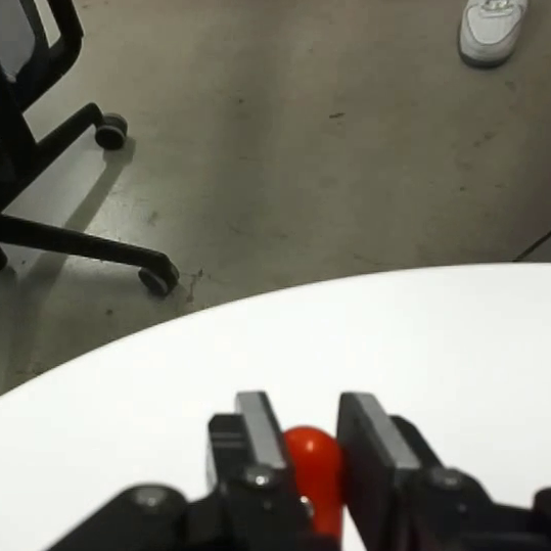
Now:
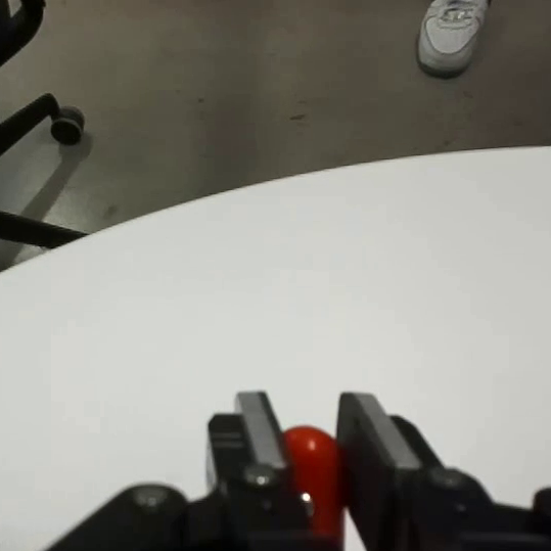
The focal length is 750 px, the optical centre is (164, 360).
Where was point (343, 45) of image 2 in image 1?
[383, 37]
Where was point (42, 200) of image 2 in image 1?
[87, 207]
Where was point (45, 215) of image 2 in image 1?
[90, 222]
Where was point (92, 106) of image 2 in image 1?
[134, 111]
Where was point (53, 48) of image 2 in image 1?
[96, 52]
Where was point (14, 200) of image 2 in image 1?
[61, 209]
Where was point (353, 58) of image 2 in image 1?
[392, 51]
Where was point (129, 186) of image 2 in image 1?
[171, 191]
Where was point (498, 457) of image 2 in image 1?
out of view
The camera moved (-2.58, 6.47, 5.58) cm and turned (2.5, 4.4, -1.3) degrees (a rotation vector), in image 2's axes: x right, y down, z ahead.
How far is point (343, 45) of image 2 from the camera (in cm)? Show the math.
Same point in image 1: (383, 37)
Lens distortion: small
With the camera's turn undone = (383, 37) rotated by (-2.5, -4.4, 1.3) degrees = (325, 85)
Shift in y = 85 - 45 = 40 px
Pixels from centre = 85 - 360 = -275 px
Depth = (focal length · move down - pixels from centre · move ahead) / shift = (750 · 6.47 - (-275) · 5.58) / 40 = (4852.5 - (-1534.5)) / 40 = 6387 / 40 = 159.7 cm
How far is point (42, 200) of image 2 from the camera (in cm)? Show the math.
Same point in image 1: (87, 207)
Lens distortion: small
With the camera's turn undone = (87, 207) rotated by (-2.5, -4.4, 1.3) degrees = (32, 237)
Shift in y = 237 - 200 = 37 px
Pixels from centre = 237 - 360 = -123 px
Depth = (focal length · move down - pixels from centre · move ahead) / shift = (750 · 6.47 - (-123) · 5.58) / 37 = (4852.5 - (-686.34)) / 37 = 5538.84 / 37 = 149.7 cm
